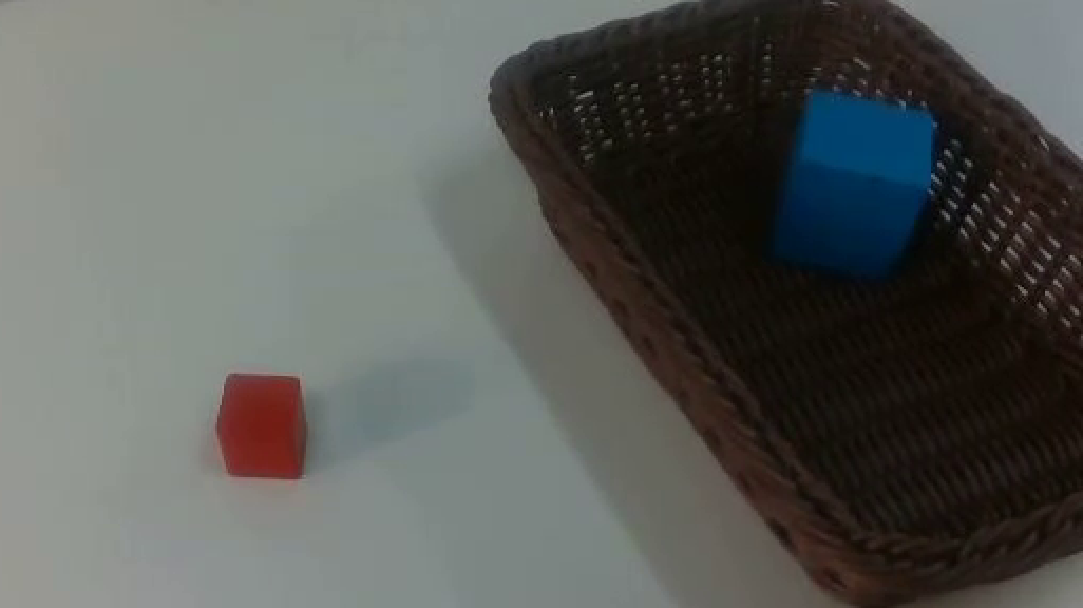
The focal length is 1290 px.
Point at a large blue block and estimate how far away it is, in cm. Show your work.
Pixel: (853, 182)
Endpoints: (838, 272), (875, 97)
Span in pixels = sqrt((875 - 838)^2 + (272 - 97)^2) = 179 px
True span ≈ 7.2 cm
Depth = focal length * true span / span in pixels = 1290 * 7.2 / 179 = 51.9 cm
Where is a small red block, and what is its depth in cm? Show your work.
Pixel: (262, 425)
Endpoints: (260, 374), (260, 478)
Span in pixels = 478 - 374 = 104 px
True span ≈ 4.0 cm
Depth = focal length * true span / span in pixels = 1290 * 4.0 / 104 = 49.6 cm
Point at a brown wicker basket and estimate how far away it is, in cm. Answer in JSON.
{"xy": [663, 334], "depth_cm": 45.4}
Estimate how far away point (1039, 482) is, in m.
0.474
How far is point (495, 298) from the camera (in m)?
0.559
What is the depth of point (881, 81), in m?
0.572
